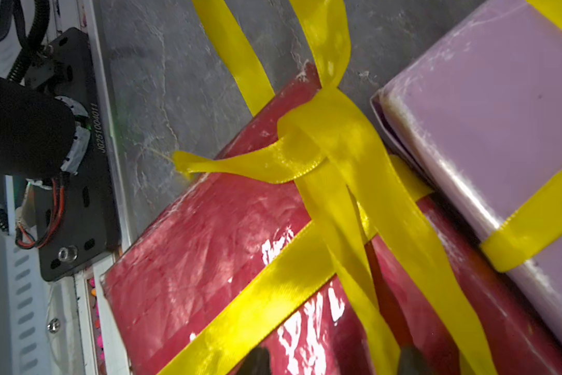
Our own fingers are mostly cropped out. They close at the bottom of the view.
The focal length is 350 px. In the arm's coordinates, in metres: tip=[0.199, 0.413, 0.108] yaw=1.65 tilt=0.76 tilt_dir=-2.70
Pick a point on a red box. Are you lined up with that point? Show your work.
Red box: at (218, 247)
Where the gripper would land if lowered vertically: (351, 353)
Offset right in the picture ~ -0.056 m
Offset up in the picture ~ 0.033 m
Picture right, in the arm's axes = (cos(yaw), sin(yaw)) = (cos(1.65), sin(1.65)) = (-0.079, 0.997)
Picture up, in the arm's axes = (-sin(yaw), cos(yaw)) = (-0.997, -0.079)
Move = offset right * picture right + offset up * picture up = -0.056 * (-0.079, 0.997) + 0.033 * (-0.997, -0.079) = (-0.028, -0.058) m
Goal = tip + move = (0.199, 0.413) + (-0.028, -0.058) = (0.171, 0.355) m
Distance to move = sqrt((-0.028)**2 + (-0.058)**2) = 0.064 m
Lined up (within 0.02 m)? 0.064 >= 0.02, so no
